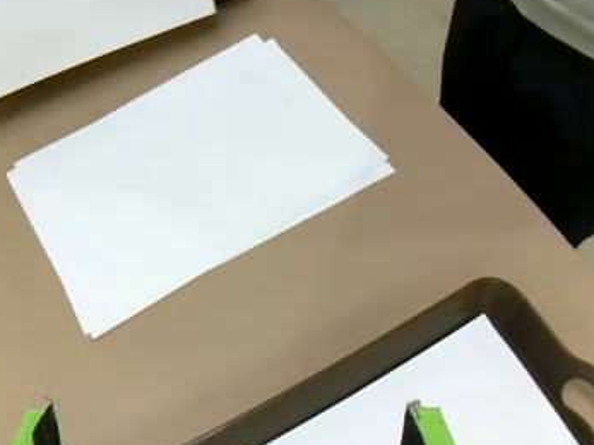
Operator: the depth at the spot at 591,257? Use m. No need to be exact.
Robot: 1.46 m.
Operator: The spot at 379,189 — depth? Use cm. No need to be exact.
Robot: 53 cm.
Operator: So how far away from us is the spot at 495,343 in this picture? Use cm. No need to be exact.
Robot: 44 cm.
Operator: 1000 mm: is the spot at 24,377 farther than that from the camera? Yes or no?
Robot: No.
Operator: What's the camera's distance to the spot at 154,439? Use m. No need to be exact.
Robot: 0.41 m.
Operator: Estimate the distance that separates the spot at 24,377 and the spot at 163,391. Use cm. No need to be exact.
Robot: 11 cm.
